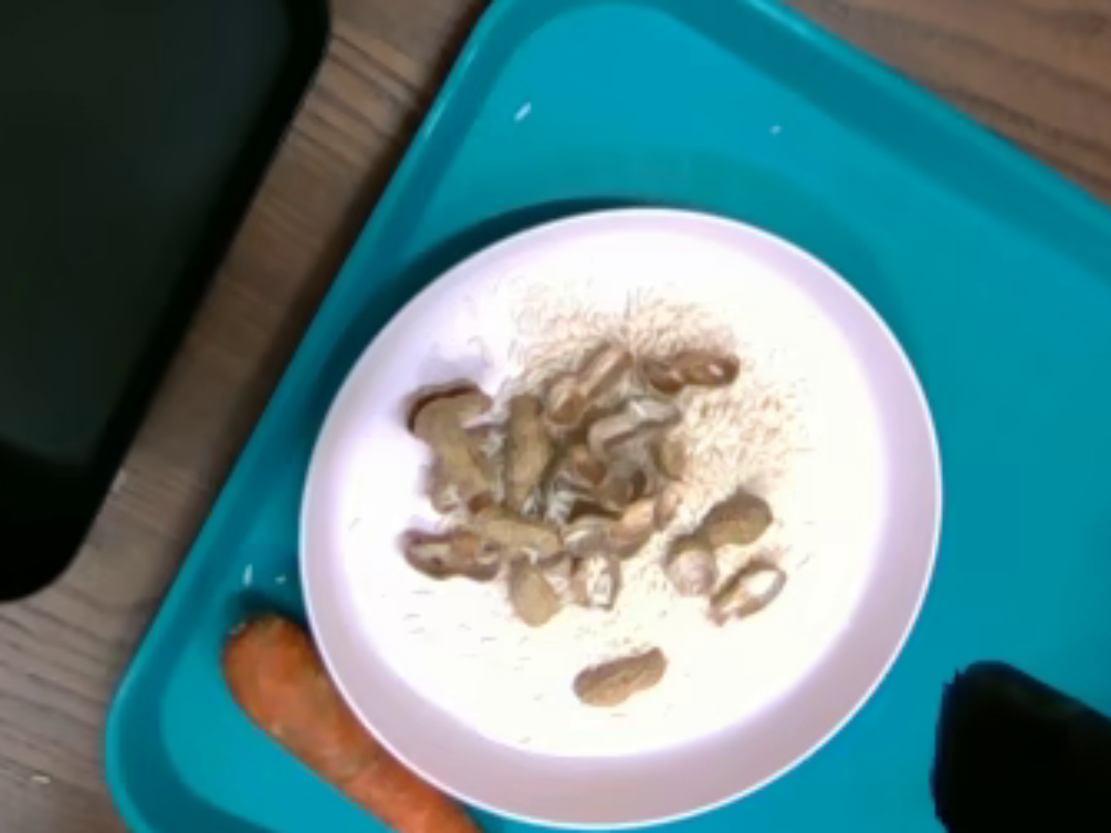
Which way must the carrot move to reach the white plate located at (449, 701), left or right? Right
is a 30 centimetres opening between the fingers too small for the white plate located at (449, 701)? No
